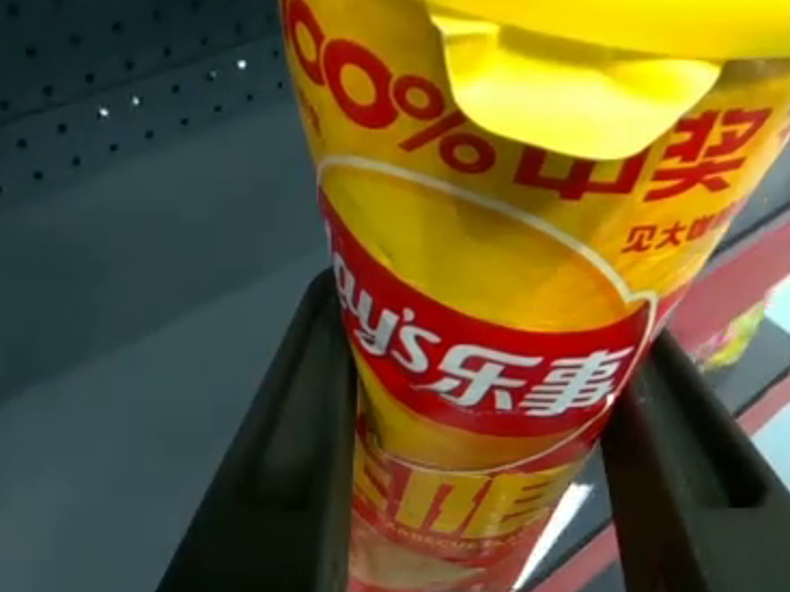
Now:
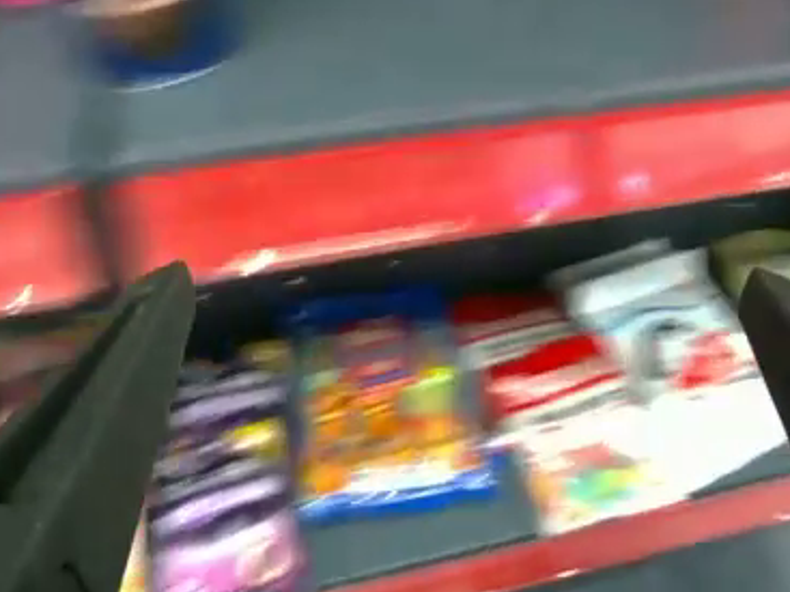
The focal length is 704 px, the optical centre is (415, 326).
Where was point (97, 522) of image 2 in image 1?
on the gripper
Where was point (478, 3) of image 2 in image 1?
[190, 385]
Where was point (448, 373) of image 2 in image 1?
hidden
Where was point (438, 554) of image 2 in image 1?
out of view
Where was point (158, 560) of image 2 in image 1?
out of view
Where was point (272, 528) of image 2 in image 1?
out of view
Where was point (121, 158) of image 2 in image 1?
out of view
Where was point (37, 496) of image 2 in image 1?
on the gripper
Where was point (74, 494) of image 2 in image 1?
on the gripper
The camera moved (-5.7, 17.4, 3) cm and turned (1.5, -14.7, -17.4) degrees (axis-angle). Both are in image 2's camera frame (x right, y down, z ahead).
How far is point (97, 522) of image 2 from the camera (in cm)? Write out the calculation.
Same point in image 1: it moves with the camera, so can't triangulate
Estimated depth ≈ 8.8 cm
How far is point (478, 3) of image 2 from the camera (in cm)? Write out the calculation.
Same point in image 1: (190, 385)
Lens distortion: small
With the camera's turn undone = (190, 385) rotated by (-1.5, 14.7, 17.4) degrees = (365, 360)
Parallax in y = 360 − 3 = 357 px
Pixels from centre = 360 − 326 = 34 px
Depth = (focal length × move down − pixels from centre × move ahead) ÷ parallax = (704 × 17.4 − 34 × 3) ÷ 357 = (12249.6 − 102) ÷ 357 = 12147.6 ÷ 357 = 34.0 cm
